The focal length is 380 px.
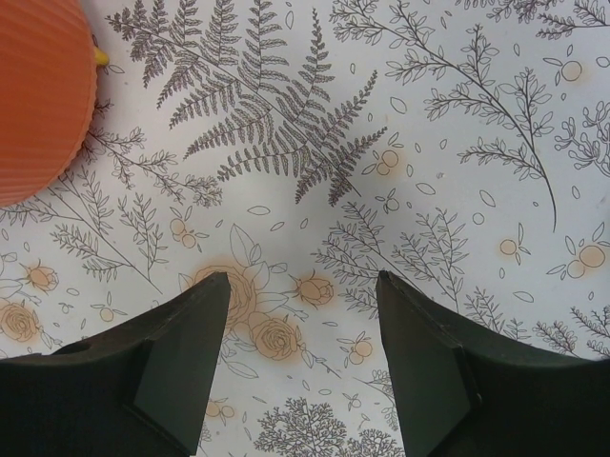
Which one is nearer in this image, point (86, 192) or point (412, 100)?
point (412, 100)

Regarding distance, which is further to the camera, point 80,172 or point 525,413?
point 80,172

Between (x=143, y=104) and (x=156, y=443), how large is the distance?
7.04 inches

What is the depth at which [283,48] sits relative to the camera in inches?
7.48

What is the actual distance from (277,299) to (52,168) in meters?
0.133

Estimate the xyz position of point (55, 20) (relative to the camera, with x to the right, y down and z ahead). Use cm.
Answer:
(-10.5, -8.9, 15.5)

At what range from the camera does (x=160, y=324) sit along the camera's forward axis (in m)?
0.091

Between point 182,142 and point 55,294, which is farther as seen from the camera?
point 55,294

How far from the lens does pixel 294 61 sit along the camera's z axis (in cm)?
19.1

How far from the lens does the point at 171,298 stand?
0.741ft

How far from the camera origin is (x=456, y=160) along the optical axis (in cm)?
19.1

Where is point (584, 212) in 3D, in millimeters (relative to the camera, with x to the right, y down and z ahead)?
(142, -10, 189)

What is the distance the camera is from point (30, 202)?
0.224 m

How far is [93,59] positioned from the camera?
0.181 m

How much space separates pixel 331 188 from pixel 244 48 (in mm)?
86

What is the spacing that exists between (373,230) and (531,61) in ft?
0.366

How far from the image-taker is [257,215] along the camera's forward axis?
20.9 cm
